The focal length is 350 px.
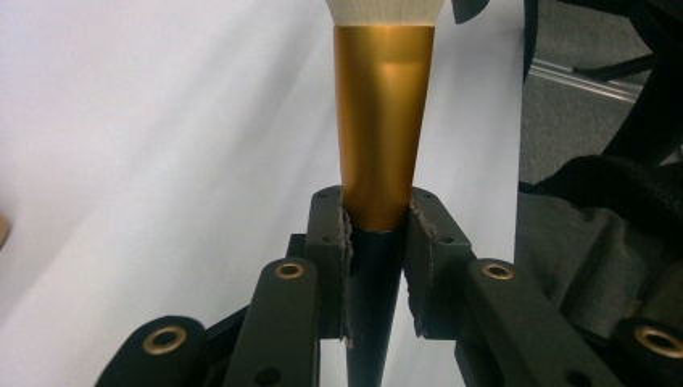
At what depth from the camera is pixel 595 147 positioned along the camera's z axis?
116.6 cm

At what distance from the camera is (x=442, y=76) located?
282mm

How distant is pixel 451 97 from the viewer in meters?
0.271

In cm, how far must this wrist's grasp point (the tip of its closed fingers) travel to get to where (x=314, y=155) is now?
13.0

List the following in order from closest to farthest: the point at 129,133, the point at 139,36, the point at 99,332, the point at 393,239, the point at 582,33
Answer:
1. the point at 393,239
2. the point at 99,332
3. the point at 129,133
4. the point at 139,36
5. the point at 582,33

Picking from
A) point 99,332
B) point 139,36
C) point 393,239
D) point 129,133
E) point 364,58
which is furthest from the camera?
point 139,36

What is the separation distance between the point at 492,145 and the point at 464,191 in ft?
0.155

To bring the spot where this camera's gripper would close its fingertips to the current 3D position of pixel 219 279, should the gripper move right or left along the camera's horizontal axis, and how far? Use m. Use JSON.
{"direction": "left", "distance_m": 0.077}

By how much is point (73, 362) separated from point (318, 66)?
0.785 feet

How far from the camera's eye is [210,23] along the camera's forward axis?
0.291 metres

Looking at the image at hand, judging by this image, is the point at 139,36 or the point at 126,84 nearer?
the point at 126,84

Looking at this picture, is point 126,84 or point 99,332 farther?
point 126,84

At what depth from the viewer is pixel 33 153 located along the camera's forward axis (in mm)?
220

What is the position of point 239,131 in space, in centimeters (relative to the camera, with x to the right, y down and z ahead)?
(-7.1, -4.3, 24.1)

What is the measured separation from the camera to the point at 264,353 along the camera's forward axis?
51mm

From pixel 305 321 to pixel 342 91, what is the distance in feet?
0.168

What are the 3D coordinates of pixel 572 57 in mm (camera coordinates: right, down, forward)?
(918, -543, 1380)

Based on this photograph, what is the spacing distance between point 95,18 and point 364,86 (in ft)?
1.031

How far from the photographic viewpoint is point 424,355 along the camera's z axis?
0.593 feet

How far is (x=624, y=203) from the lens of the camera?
334 mm

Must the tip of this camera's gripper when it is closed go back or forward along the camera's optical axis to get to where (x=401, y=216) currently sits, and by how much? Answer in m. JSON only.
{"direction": "back", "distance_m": 0.019}

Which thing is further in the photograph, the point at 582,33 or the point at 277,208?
the point at 582,33

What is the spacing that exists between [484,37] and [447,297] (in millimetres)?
299

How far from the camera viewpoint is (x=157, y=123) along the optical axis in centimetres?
23.9

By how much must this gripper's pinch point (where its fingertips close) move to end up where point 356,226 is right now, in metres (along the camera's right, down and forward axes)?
(-0.006, 0.001, -0.019)

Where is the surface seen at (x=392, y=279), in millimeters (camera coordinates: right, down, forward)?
(15, 25, 103)

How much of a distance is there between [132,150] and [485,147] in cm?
24.1
